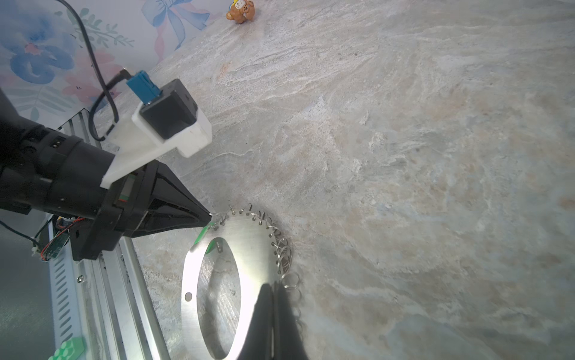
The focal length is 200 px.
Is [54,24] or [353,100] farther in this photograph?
[54,24]

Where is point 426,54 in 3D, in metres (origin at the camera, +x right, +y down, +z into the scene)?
(0.249, -0.191, 0.329)

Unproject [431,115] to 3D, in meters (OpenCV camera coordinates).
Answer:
(0.220, -0.084, 0.281)

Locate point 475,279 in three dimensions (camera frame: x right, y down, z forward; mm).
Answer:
(196, 90, 196)

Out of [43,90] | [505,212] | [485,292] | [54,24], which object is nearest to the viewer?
[485,292]

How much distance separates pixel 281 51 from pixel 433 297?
17.77 inches

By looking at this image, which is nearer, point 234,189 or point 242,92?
point 234,189

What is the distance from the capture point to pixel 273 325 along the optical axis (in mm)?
69

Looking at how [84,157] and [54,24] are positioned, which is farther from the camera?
[54,24]

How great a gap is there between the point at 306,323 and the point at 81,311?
1.046 ft

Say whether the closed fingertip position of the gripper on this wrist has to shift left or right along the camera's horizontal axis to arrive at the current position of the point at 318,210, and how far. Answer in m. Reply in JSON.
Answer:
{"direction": "right", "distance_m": 0.055}

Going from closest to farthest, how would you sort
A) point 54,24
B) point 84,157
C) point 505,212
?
point 84,157, point 505,212, point 54,24

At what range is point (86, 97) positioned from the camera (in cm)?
53.9

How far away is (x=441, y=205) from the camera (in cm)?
23.0

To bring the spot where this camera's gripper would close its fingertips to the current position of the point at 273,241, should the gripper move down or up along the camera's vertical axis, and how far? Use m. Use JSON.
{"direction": "down", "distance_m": 0.021}

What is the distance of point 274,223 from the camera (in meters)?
0.270

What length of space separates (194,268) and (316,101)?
0.304 metres

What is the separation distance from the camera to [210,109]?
404 millimetres

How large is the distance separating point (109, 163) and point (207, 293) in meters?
0.176

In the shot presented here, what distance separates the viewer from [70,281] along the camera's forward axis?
31.3cm

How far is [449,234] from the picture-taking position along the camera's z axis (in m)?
0.216

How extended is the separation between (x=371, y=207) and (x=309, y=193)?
7.9cm

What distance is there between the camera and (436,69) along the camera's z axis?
0.312m

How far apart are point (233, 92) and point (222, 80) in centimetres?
5.1

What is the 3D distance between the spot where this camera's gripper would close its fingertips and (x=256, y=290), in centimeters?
16.2

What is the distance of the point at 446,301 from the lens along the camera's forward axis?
19.4 cm

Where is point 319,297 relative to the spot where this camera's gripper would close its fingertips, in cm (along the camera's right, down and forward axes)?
(4.8, 7.0, 12.7)
